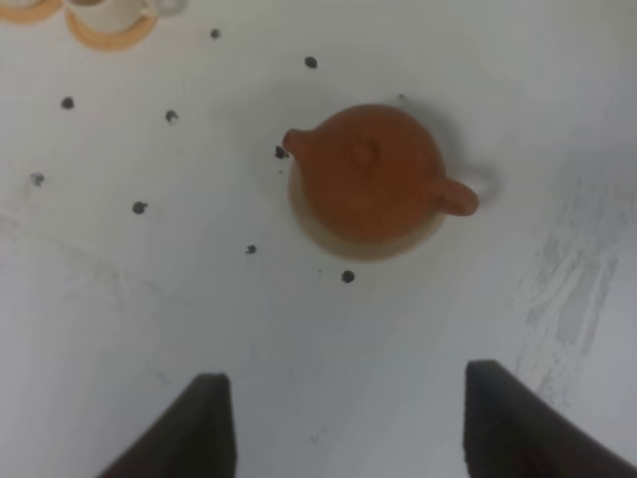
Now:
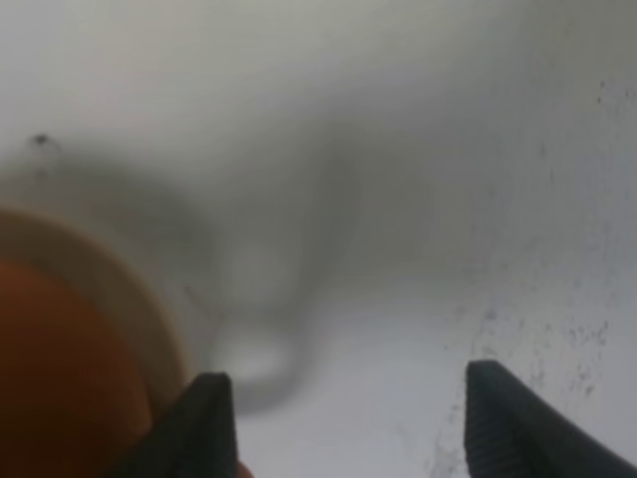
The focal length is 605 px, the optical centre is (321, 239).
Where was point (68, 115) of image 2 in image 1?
[412, 86]
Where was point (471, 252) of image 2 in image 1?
[572, 153]
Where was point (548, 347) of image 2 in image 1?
[606, 197]
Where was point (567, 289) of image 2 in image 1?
[617, 173]
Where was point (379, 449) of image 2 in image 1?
[522, 231]
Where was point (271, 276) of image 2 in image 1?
[482, 153]
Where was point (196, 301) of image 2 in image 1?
[450, 159]
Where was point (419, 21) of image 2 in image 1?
[555, 61]
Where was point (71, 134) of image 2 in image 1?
[412, 93]
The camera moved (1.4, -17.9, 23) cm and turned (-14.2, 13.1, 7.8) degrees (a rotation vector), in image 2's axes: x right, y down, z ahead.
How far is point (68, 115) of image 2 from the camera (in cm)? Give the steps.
Match in image 1: (412, 86)
Lens distortion: small
With the camera's turn undone = (412, 86) rotated by (14.2, -13.1, -7.8) degrees = (240, -90)
Parallax in y = -90 - 115 = -205 px
Pixels from centre = -90 - 239 = -329 px
Depth = (focal length * move down - pixels from centre * move ahead) / parallax = (605 * (-17.9) - (-329) * 23) / (-205) = (-10829.5 - (-7567)) / (-205) = -3262.5 / (-205) = 15.9 cm
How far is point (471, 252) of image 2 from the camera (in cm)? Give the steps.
Match in image 1: (572, 153)
Lens distortion: small
With the camera's turn undone = (572, 153) rotated by (14.2, -13.1, -7.8) degrees = (409, -23)
Parallax in y = -23 - 252 = -275 px
Pixels from centre = -23 - 239 = -262 px
Depth = (focal length * move down - pixels from centre * move ahead) / parallax = (605 * (-17.9) - (-262) * 23) / (-275) = (-10829.5 - (-6026)) / (-275) = -4803.5 / (-275) = 17.5 cm
